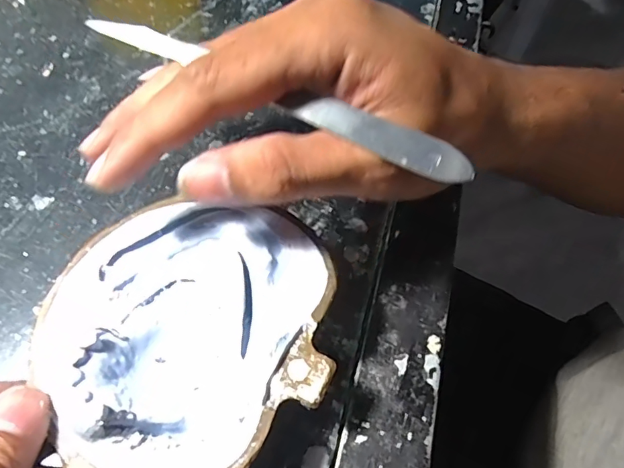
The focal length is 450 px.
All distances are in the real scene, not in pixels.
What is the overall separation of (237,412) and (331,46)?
0.381 feet

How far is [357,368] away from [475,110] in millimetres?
106

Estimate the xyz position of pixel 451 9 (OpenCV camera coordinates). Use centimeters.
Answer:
(10.2, -16.3, 32.8)

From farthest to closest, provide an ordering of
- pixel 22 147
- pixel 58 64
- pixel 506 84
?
1. pixel 58 64
2. pixel 22 147
3. pixel 506 84

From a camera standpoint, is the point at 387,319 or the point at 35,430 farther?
the point at 387,319

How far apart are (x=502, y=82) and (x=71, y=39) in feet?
0.837

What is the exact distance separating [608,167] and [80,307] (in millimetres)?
263

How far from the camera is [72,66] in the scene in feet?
0.882

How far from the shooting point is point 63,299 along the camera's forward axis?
153mm

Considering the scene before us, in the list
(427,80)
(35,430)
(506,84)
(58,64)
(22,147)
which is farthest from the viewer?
(58,64)

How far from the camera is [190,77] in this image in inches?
5.24

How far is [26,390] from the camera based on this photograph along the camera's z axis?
5.11 inches

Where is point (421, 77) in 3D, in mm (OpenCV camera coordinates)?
(35, -50, 144)

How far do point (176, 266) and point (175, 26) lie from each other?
0.199 metres

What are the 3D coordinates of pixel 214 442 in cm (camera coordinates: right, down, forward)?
(-2.9, 6.2, 13.5)

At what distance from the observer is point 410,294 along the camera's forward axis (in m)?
0.196

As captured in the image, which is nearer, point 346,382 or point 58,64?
point 346,382

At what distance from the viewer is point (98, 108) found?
24.9 centimetres

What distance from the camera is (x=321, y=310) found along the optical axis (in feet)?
0.516

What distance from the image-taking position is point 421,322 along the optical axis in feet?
0.621

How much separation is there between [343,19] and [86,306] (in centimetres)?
12.5

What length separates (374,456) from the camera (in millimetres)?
160

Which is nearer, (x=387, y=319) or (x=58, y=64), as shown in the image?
(x=387, y=319)
